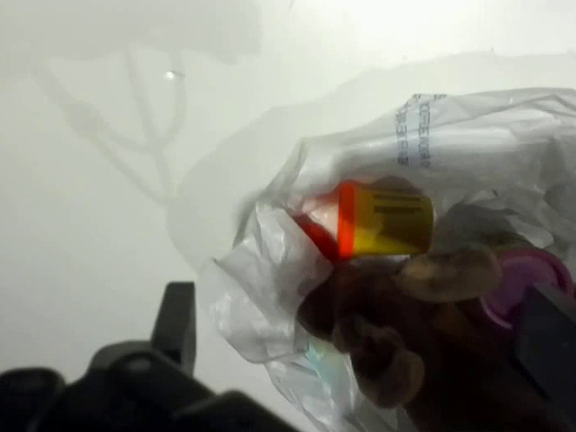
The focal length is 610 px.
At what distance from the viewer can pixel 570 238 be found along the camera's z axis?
389mm

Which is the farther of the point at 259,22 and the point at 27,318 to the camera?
the point at 27,318

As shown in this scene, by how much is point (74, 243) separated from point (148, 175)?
0.301 ft

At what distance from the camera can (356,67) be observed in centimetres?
39.9

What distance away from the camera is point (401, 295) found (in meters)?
0.341

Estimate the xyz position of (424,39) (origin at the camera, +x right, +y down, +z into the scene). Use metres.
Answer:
(0.085, -0.110, 0.386)

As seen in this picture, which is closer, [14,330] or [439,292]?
[439,292]

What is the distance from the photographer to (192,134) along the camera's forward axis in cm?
43.3

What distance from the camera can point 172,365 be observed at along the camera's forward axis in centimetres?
11.3

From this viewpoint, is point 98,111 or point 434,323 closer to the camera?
point 434,323

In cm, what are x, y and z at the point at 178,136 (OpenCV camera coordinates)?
(-8.0, -5.8, 43.6)

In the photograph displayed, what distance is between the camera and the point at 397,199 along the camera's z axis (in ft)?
1.242

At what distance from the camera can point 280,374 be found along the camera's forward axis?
38.2 centimetres

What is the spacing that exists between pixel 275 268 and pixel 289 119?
110 mm

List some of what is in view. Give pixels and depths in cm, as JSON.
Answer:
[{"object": "plastic bag", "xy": [483, 146], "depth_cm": 35.8}]

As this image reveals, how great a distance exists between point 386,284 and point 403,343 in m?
0.042

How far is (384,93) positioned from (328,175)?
71 millimetres

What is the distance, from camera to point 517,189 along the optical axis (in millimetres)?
389
